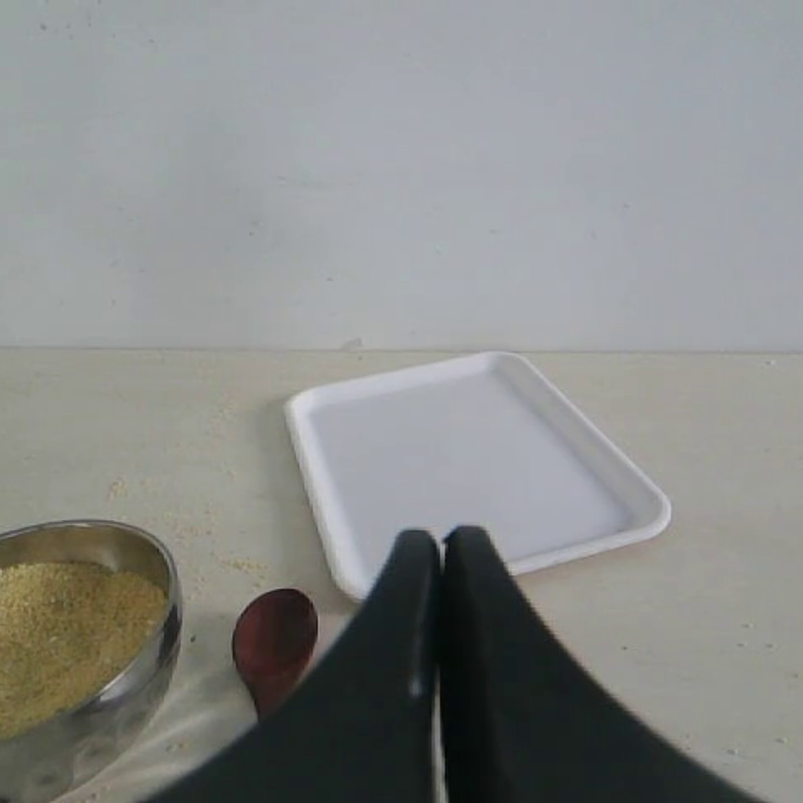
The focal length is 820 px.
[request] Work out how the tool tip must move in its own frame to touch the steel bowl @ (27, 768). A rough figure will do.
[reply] left 0.15 m; down 0.17 m; forward 0.13 m
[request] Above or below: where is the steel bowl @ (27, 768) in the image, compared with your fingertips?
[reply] below
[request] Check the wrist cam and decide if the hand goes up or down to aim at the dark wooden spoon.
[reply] down
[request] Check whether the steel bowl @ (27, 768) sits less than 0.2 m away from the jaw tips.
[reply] nope
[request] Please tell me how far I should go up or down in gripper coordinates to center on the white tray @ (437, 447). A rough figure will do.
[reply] down 0.18 m
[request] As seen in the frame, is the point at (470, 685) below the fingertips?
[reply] yep
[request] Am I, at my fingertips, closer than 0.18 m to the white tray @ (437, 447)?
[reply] nope
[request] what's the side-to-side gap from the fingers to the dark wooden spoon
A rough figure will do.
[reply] left 0.08 m
